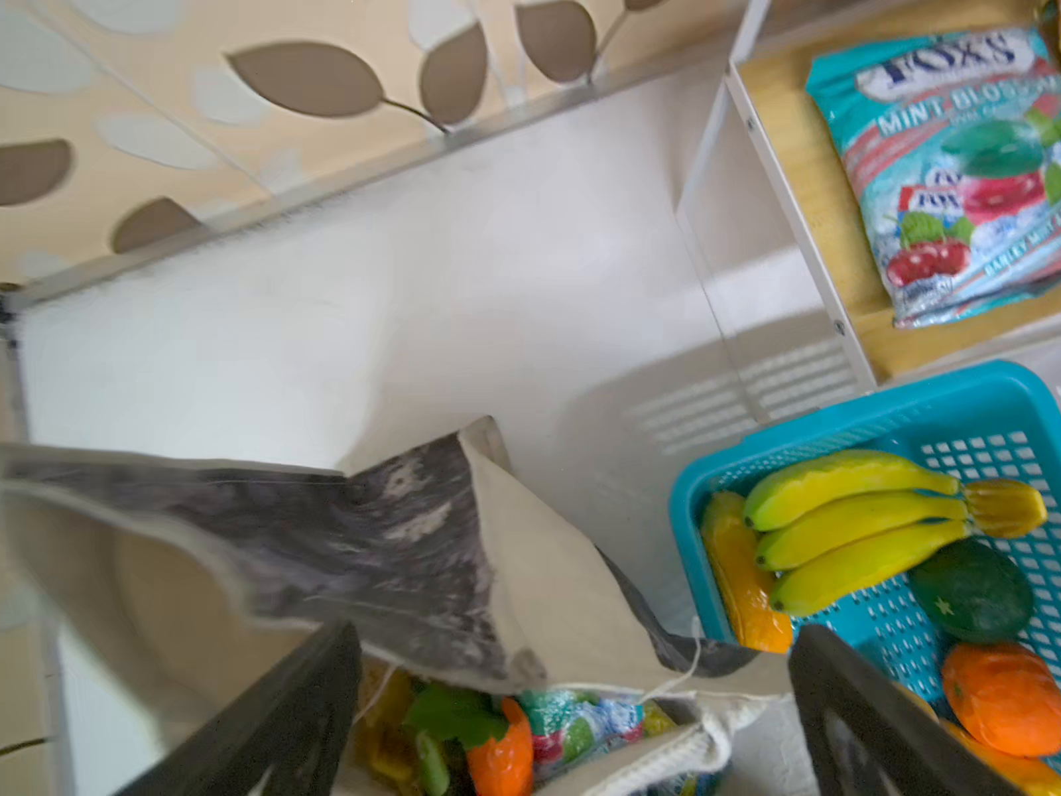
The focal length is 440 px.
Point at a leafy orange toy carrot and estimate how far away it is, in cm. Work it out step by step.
Position in the image: (500, 761)
Opposite edges: (477, 746), (532, 746)
Size in the image = 532 - 477 = 55 px
Actual size ≈ 3.2 cm
Depth = focal length · actual size / size in the image = 440 · 3.2 / 55 = 25.6 cm
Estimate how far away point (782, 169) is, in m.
0.262
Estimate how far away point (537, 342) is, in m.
0.423
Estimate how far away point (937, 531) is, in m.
0.337
